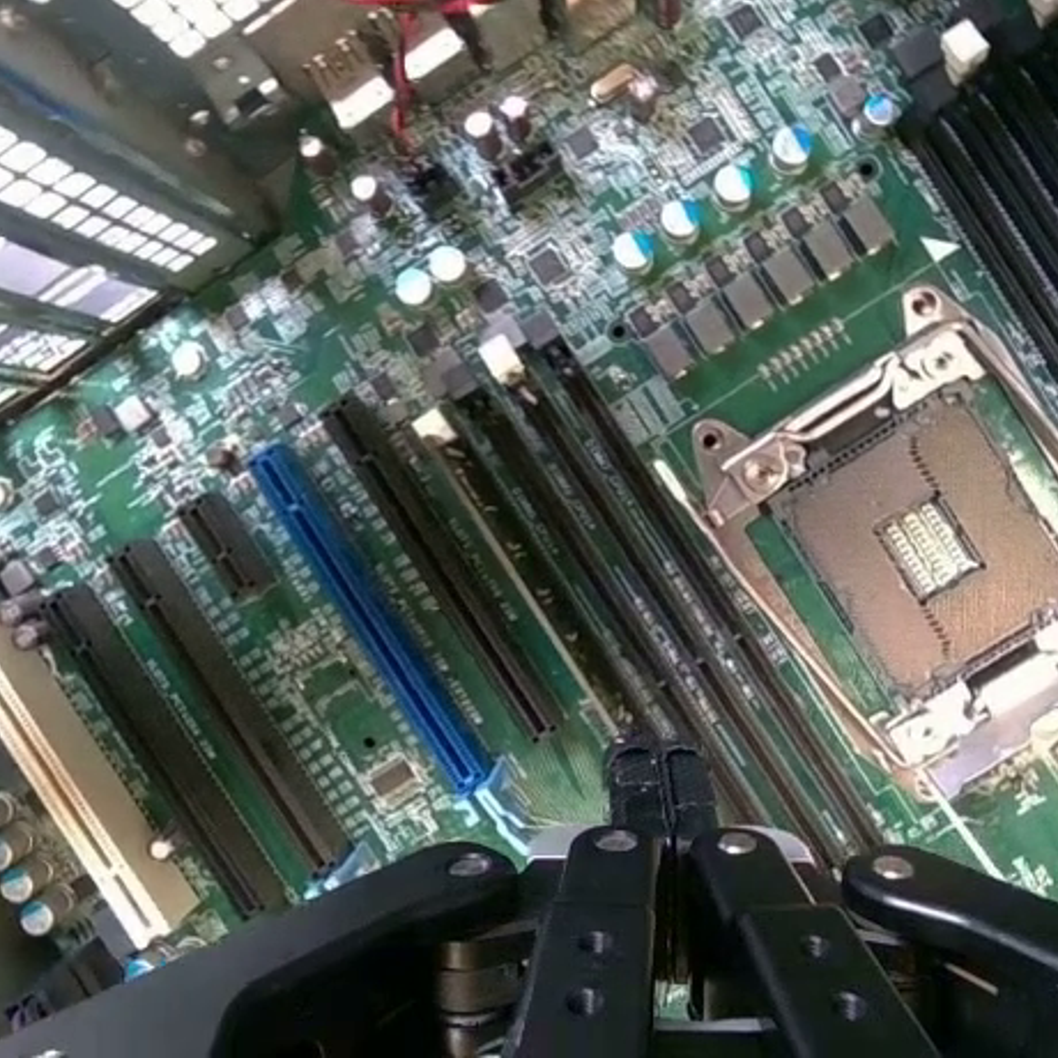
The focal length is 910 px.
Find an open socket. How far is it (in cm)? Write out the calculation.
Pixel: (934, 553)
Opposite edges: (826, 393), (1056, 707)
Size in pixels = sqrt((1056 - 826)^2 + (707 - 393)^2) = 389 px
True size ≈ 8.4 cm
Distance from the camera = focal length * true size / size in pixels = 910 * 8.4 / 389 = 19.7 cm
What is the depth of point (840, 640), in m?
0.207
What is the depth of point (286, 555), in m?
0.215
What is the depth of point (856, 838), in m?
0.206
